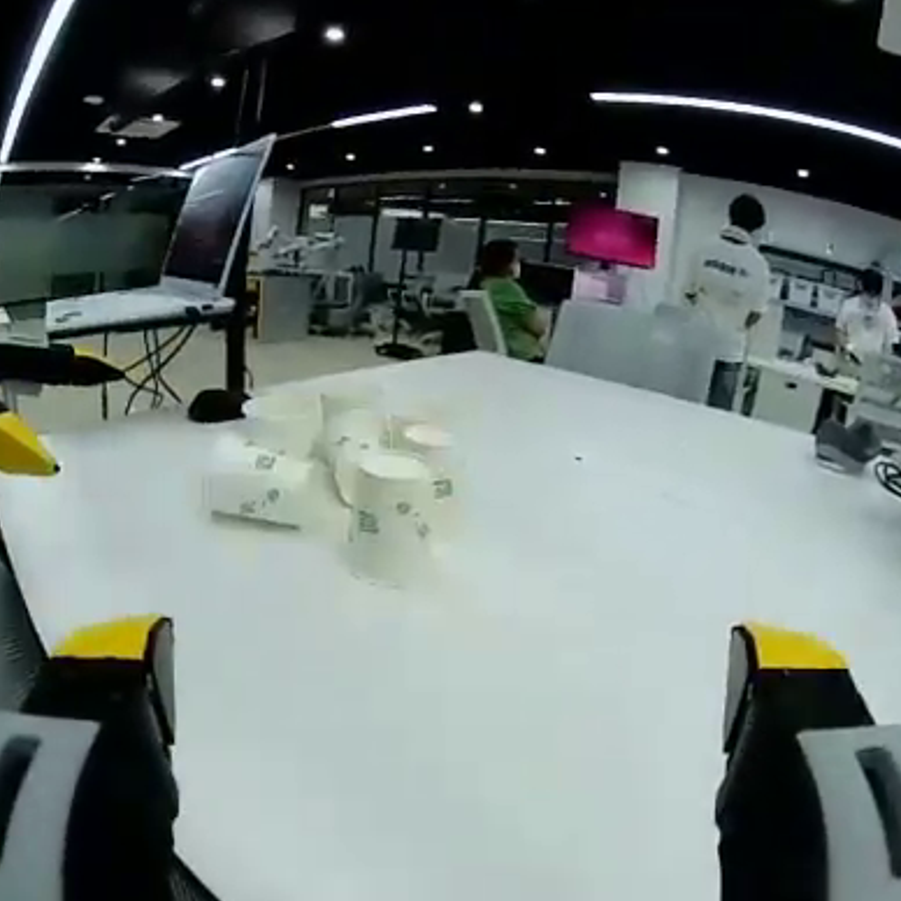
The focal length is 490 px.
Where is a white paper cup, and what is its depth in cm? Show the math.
Location: (391, 493)
Edges: (350, 513), (429, 521)
Size in the image = √((429 − 350)² + (521 − 513)²) = 79 px
True size ≈ 5.7 cm
Distance = focal length × true size / size in the image = 490 × 5.7 / 79 = 35.4 cm
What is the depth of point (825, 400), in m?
2.193
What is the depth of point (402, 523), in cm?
33.6
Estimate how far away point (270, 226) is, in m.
4.919
